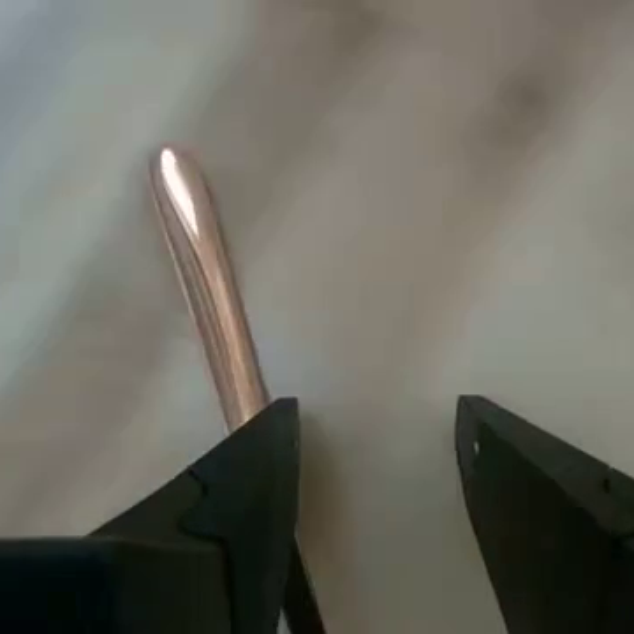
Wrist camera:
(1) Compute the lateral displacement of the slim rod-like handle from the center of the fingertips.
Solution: Probably 38 millimeters left.
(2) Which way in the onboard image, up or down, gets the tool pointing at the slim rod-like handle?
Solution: Up.
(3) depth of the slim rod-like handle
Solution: Depth: 125 millimeters.
